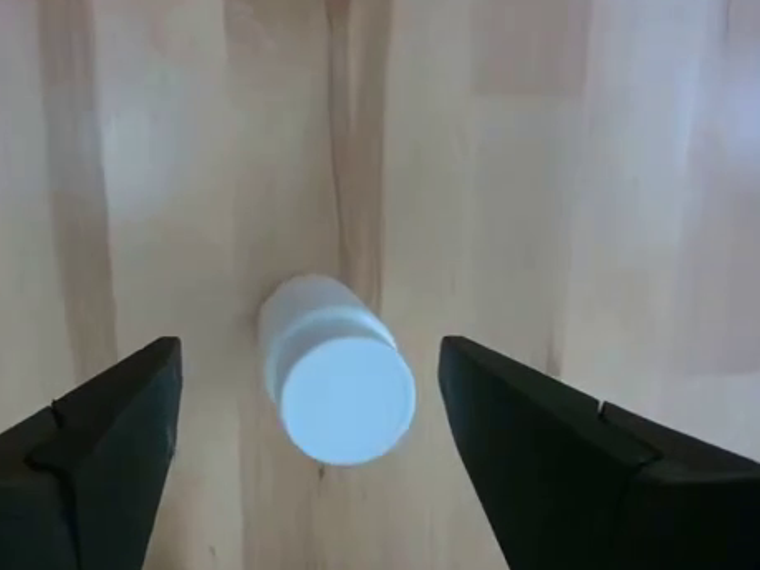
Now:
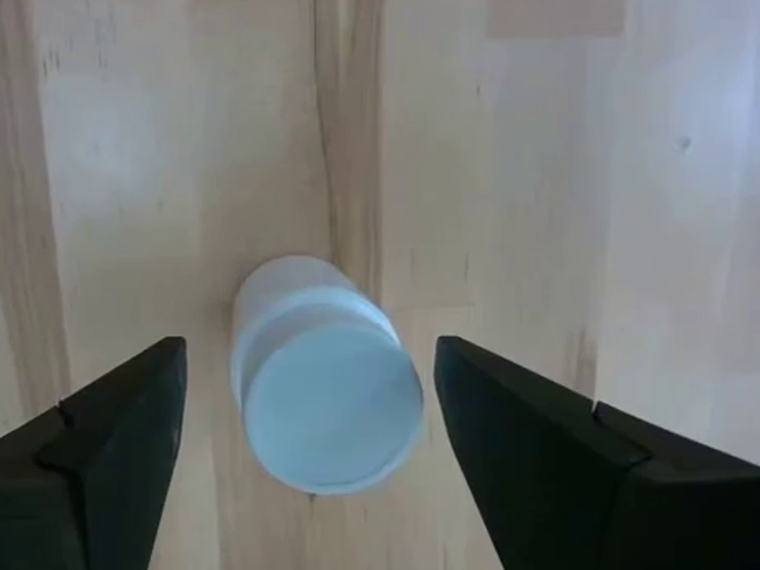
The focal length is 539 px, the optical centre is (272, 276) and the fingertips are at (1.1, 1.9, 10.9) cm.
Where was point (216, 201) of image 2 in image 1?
[246, 229]
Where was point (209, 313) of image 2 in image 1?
[239, 324]
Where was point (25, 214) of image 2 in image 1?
[87, 236]
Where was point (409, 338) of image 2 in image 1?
[405, 344]
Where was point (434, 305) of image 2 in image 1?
[427, 313]
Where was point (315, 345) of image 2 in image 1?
[332, 356]
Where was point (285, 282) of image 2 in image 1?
[303, 299]
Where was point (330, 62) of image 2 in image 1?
[342, 114]
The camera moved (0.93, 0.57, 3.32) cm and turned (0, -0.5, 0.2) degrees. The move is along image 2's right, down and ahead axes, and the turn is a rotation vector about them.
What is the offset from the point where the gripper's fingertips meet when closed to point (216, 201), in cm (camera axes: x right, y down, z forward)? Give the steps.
Match in image 1: (246, 229)
Lens distortion: small
Corrected for the turn = (246, 229) rotated by (0, 0.5, -0.2) degrees = (251, 229)
Disparity in x = 251 - 216 = 35 px
Pixels from centre = 251 - 272 = -21 px
Depth = (focal length * move right - pixels from centre * move ahead) / disparity = (539 * 0.93 - (-21) * 3.32) / 35 = (501.27 - (-69.72)) / 35 = 570.99 / 35 = 16.3 cm
Right of the camera = (x - centre x) * depth / focal length = (216 - 272) * 16.3 / 539 = -1.7 cm
Down from the camera = (y - centre y) * depth / focal length = (201 - 276) * 16.3 / 539 = -2.3 cm
From the fingertips = (right, down, depth) - fingertips = (-1.7, -2.3, 16.3) - (1.1, 1.9, 10.9) = (-2.8, -4.2, 5.4) cm
Would the fingertips close on that exact spot? no
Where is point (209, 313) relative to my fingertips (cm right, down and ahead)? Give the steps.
Match in image 1: (239, 324)
Lens distortion: small
Corrected for the turn = (239, 324) rotated by (0, 0.5, -0.2) degrees = (244, 324)
Disparity in x = 244 - 209 = 35 px
Pixels from centre = 244 - 272 = -28 px
Depth = (focal length * move right - pixels from centre * move ahead) / disparity = (539 * 0.93 - (-28) * 3.32) / 35 = (501.27 - (-92.96)) / 35 = 594.23 / 35 = 17.0 cm
Right of the camera = (x - centre x) * depth / focal length = (209 - 272) * 17.0 / 539 = -2.0 cm
Down from the camera = (y - centre y) * depth / focal length = (313 - 276) * 17.0 / 539 = 1.2 cm
From the fingertips = (right, down, depth) - fingertips = (-2.0, 1.2, 17.0) - (1.1, 1.9, 10.9) = (-3.1, -0.7, 6.1) cm
Would the fingertips close on that exact spot? no
